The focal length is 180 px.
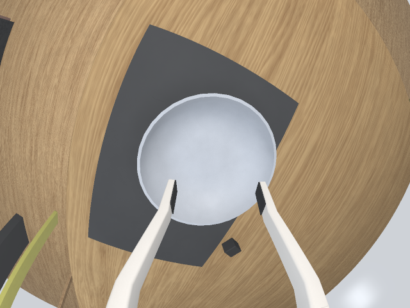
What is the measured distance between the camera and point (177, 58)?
174 mm

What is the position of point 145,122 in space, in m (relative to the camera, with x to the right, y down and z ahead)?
(-0.067, -0.036, 0.192)

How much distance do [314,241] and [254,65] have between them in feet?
1.339

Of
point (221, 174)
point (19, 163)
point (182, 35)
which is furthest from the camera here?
point (19, 163)

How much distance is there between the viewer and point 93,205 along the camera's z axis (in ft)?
0.702

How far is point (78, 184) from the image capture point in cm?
20.1

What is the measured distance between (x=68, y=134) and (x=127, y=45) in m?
1.191

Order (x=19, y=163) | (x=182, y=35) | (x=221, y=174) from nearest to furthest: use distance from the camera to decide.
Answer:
(x=182, y=35), (x=221, y=174), (x=19, y=163)

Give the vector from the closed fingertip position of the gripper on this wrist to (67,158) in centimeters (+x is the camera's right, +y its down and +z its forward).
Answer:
(-101.5, 0.9, 88.9)

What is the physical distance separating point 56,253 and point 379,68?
2.672m

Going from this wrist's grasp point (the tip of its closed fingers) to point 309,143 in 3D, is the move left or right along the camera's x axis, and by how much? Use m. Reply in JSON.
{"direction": "right", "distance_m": 0.150}

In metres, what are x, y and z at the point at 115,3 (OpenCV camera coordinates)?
(-0.572, -0.958, 0.755)

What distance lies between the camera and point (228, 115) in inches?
7.49

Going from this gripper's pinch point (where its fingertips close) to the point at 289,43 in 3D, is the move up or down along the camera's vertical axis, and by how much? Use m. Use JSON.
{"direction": "up", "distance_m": 0.171}

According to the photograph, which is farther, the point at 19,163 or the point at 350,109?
the point at 19,163

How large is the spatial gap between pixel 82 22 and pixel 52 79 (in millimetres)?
437

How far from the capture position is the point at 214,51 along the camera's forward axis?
0.178 m

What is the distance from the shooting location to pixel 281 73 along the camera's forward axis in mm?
198

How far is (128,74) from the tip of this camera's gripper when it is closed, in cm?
15.0

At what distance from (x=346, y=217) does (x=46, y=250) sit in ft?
8.482

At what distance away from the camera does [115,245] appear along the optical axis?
24.4cm

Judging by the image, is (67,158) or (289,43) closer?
(289,43)

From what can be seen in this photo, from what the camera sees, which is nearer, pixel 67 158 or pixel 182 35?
pixel 182 35

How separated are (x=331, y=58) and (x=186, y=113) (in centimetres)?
24.0

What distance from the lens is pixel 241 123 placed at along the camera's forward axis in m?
0.195

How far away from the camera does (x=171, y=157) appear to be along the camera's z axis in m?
0.206

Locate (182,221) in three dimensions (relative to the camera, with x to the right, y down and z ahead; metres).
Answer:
(-0.026, 0.077, 0.193)
